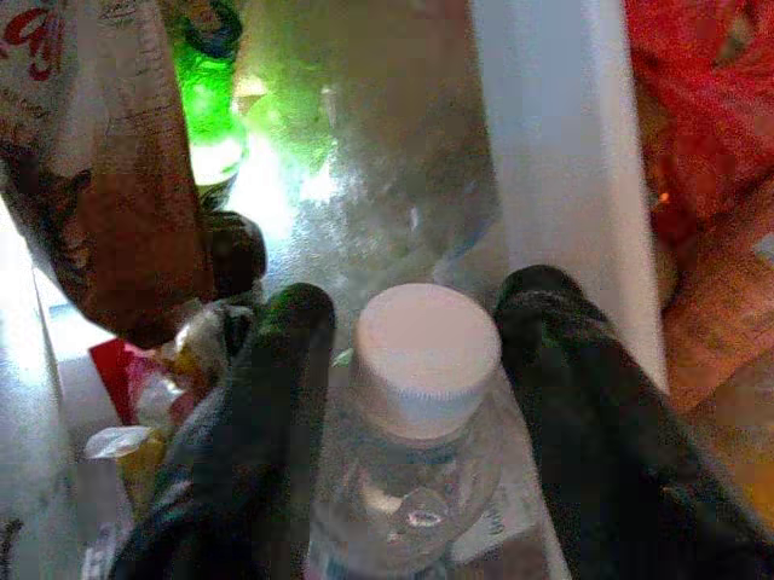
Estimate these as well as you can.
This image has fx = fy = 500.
Please tell me the depth of the white cap at (426, 363) as seen from the camera. No need to be exact.
9 centimetres, roughly.
What is the distance between the camera and the brown packet at (718, 320)? No need to be exact.
23 centimetres.
Give the 3D distance separating the brown packet at (718, 320) and the white cap at (426, 363). No need to be exact.
It's about 20 centimetres.
Can the hand, opened 6 centimetres, get around the white cap at (426, 363)?
yes
